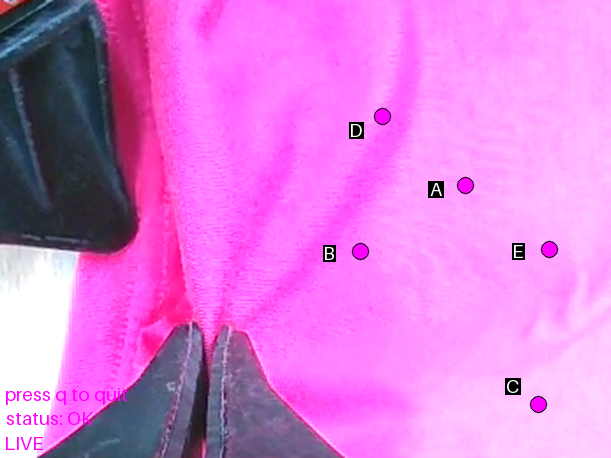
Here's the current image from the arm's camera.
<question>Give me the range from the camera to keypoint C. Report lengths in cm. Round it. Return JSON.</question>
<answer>{"result_cm": 22}</answer>
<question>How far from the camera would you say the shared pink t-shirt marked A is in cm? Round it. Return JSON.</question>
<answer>{"result_cm": 21}</answer>
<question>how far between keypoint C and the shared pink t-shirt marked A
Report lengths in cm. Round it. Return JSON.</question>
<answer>{"result_cm": 7}</answer>
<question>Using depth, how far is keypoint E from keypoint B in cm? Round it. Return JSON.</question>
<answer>{"result_cm": 6}</answer>
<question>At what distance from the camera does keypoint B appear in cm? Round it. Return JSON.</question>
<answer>{"result_cm": 20}</answer>
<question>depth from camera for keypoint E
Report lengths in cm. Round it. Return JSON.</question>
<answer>{"result_cm": 21}</answer>
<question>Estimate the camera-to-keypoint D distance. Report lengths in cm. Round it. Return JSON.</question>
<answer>{"result_cm": 20}</answer>
